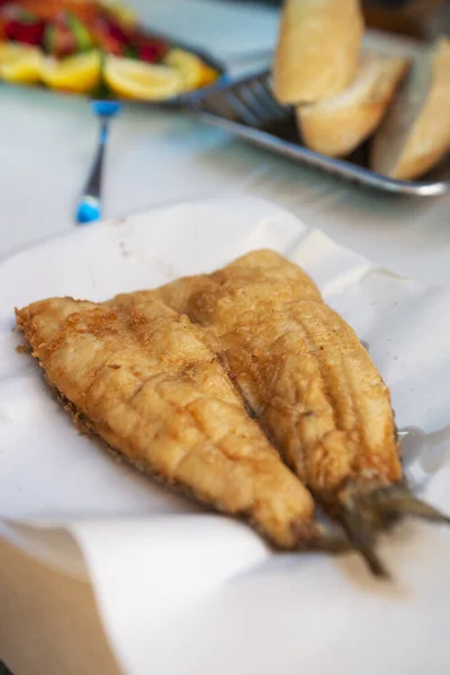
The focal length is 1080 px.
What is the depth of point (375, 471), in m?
0.512
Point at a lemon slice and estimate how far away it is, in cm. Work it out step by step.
Pixel: (142, 79)
Edge pixels: (104, 72), (182, 87)
Size in the image = sqrt((182 - 104)**2 + (87 - 72)**2) = 79 px
Actual size ~ 6.4 cm
Depth = focal length * actual size / size in the image = 1080 * 6.4 / 79 = 87.5 cm
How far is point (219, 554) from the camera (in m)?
0.485
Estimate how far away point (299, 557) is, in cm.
48.8
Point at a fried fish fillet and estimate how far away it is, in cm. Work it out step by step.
Pixel: (167, 405)
Edge pixels: (38, 302), (315, 533)
Size in the image = sqrt((315 - 38)**2 + (533 - 302)**2) = 361 px
Actual size ~ 17.9 cm
Depth = focal length * actual size / size in the image = 1080 * 17.9 / 361 = 53.6 cm
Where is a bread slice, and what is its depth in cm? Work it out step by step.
Pixel: (352, 107)
Edge pixels: (311, 147), (406, 59)
Size in the image = sqrt((406 - 311)**2 + (147 - 59)**2) = 129 px
Actual size ~ 9.3 cm
Depth = focal length * actual size / size in the image = 1080 * 9.3 / 129 = 77.9 cm
